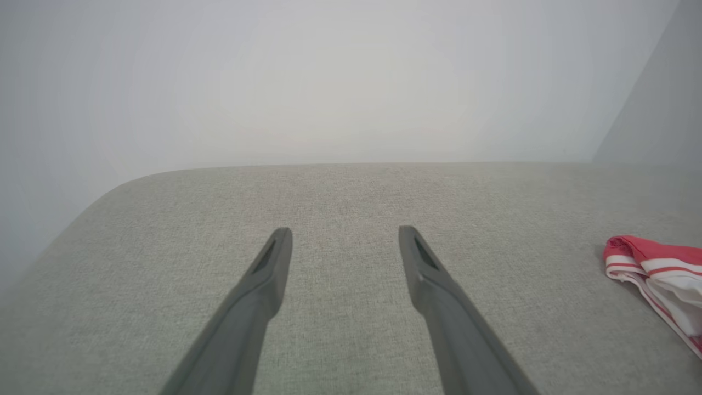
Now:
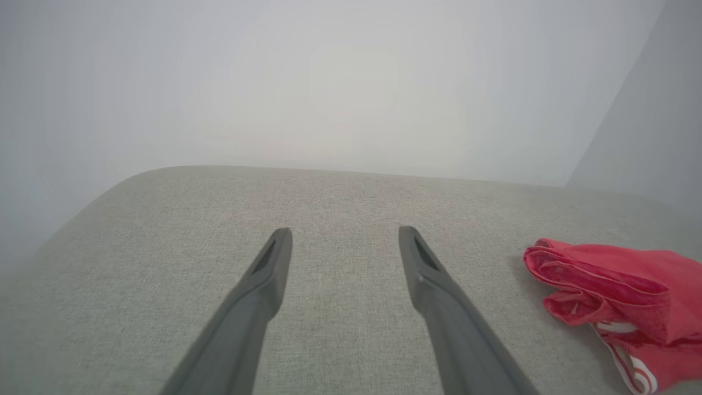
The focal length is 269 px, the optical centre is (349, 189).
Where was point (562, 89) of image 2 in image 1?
[592, 52]
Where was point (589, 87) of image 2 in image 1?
[621, 48]
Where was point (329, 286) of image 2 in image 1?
[359, 322]
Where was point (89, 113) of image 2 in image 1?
[60, 115]
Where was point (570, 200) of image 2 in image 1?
[621, 181]
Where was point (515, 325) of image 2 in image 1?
[598, 356]
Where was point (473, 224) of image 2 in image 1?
[521, 221]
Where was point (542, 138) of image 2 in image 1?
[568, 109]
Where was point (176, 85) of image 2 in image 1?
[154, 74]
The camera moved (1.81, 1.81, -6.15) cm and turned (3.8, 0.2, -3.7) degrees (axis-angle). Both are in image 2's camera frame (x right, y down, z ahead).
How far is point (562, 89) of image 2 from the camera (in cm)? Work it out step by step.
In image 1: (592, 52)
Lens distortion: too large to triangulate
Depth by eye ≈ 61.0 cm
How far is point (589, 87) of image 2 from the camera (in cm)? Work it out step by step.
In image 1: (621, 48)
Lens distortion: too large to triangulate
Depth by eye ≈ 61.4 cm
